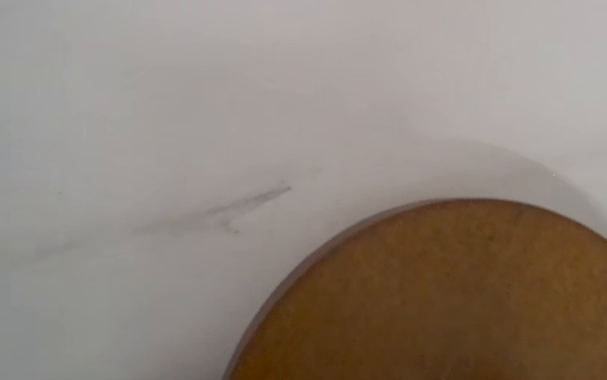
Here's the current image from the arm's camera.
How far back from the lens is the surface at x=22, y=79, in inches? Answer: 3.9 in
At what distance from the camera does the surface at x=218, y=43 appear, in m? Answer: 0.103 m
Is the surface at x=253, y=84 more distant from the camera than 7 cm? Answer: yes
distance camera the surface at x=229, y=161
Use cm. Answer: 10.3 cm
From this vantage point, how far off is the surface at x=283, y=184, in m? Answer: 0.104 m
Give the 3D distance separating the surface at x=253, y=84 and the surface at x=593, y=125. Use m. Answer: 0.077 m
